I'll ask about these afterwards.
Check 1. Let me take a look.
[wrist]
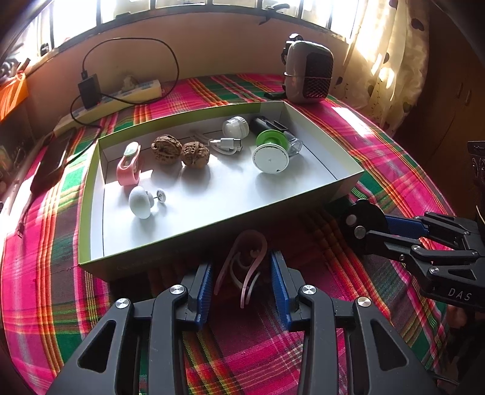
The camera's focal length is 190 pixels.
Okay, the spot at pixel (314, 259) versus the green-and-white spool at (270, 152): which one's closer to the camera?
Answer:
the spot at pixel (314, 259)
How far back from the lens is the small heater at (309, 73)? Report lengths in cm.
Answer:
~25.8 cm
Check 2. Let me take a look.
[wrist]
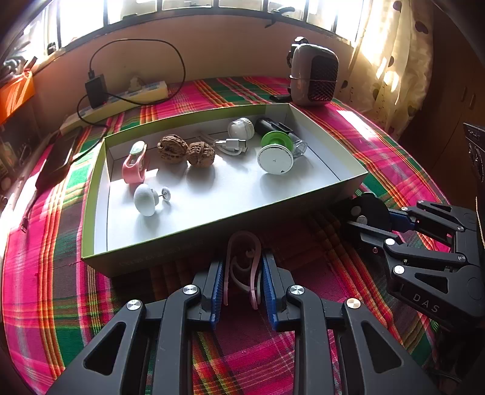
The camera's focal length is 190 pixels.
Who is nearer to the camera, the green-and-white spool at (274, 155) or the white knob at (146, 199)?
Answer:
the white knob
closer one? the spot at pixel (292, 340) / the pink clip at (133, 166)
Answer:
the spot at pixel (292, 340)
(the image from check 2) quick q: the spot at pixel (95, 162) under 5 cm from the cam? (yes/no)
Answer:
no
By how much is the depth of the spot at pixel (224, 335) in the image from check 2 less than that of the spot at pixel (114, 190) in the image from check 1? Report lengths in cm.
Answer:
5.7 cm
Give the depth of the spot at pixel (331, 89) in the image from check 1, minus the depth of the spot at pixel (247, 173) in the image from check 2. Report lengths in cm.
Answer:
41.5 cm
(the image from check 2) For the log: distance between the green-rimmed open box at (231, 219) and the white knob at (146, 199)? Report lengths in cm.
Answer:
~6.9 cm
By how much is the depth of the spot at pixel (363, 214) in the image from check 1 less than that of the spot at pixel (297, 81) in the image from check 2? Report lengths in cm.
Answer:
14.7 cm
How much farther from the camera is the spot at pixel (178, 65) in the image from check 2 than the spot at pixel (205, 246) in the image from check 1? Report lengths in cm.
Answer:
23.5 cm
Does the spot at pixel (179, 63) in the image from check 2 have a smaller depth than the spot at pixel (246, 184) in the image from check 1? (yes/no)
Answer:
no
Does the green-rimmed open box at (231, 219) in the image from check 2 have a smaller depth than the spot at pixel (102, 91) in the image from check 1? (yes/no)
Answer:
yes
